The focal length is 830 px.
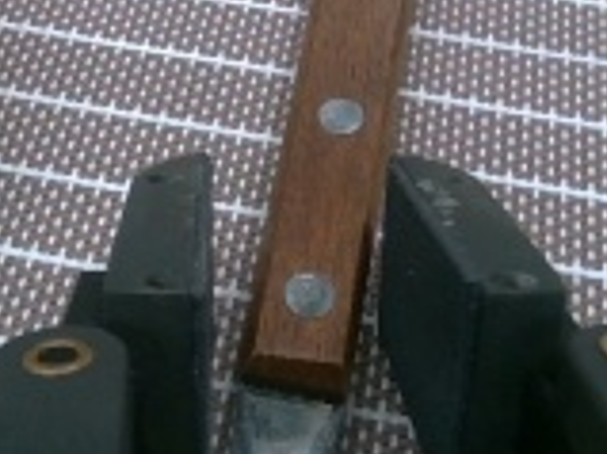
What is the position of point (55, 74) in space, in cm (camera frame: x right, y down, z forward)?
(-3.9, -2.4, 12.9)

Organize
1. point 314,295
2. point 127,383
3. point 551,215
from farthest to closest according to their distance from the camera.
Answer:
point 551,215 → point 314,295 → point 127,383

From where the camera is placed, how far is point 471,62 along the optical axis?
0.447 ft

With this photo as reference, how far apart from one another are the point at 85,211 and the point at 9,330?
20mm

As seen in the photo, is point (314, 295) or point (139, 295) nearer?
point (139, 295)

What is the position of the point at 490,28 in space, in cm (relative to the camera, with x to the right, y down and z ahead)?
(3.0, -3.3, 14.0)

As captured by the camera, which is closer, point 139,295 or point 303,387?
point 139,295

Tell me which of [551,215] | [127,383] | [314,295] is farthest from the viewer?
[551,215]

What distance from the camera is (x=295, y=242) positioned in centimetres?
9.8

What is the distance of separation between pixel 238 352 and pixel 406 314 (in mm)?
21

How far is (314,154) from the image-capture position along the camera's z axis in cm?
10.5

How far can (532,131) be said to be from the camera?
5.12 inches

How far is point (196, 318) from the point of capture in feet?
0.244

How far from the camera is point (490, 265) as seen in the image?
7.8 centimetres

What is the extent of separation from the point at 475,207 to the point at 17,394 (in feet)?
0.164

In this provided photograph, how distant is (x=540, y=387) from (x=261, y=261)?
0.120 feet

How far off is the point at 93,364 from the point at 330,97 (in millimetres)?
61

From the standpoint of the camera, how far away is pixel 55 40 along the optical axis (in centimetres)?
13.3

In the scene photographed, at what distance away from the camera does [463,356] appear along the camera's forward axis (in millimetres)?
76

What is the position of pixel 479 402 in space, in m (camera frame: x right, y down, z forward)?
(0.016, 0.016, 0.077)

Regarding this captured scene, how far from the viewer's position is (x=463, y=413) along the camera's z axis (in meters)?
0.078

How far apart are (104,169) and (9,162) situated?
0.047 feet

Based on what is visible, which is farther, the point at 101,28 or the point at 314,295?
the point at 101,28
